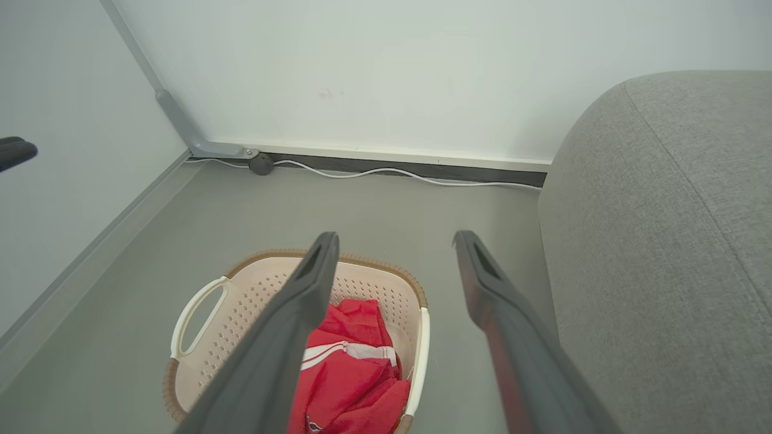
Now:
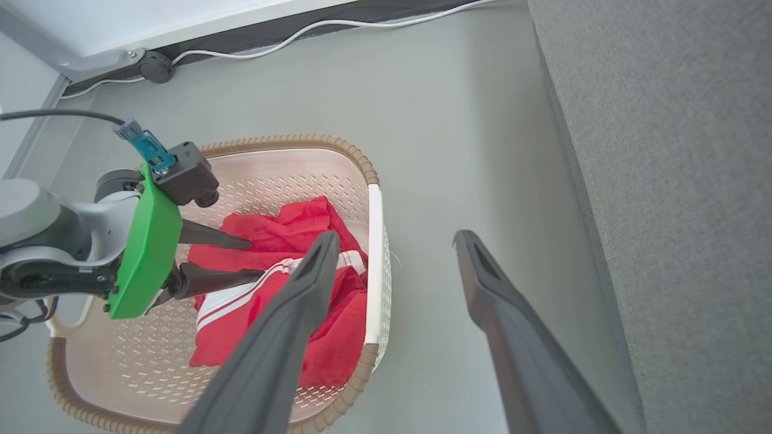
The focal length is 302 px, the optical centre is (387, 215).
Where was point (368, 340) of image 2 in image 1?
[407, 412]
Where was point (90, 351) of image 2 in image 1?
[188, 375]
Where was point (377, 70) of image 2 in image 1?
[425, 213]
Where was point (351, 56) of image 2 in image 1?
[407, 197]
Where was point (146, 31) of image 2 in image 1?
[265, 140]
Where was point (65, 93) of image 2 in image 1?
[185, 160]
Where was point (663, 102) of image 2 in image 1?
[595, 309]
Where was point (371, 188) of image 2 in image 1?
[423, 310]
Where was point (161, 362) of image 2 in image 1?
hidden
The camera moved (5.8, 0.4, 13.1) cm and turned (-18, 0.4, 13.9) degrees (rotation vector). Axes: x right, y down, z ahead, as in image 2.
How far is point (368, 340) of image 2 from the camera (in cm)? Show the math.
In image 1: (407, 412)
Lens distortion: small
Without the rotation = (407, 412) rotated by (18, -0.4, -13.9) degrees = (433, 289)
Shift in x = 433 − 368 = 65 px
Pixels from centre = 433 − 387 = 46 px
Depth = (focal length × move right − pixels from centre × move ahead) ÷ shift = (302 × 5.8 − 46 × 13.1) ÷ 65 = (1751.6 − 602.6) ÷ 65 = 1149 ÷ 65 = 17.7 cm
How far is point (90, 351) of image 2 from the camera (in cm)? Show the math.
In image 1: (188, 375)
Lens distortion: too large to triangulate
Estimated depth ≈ 22.9 cm
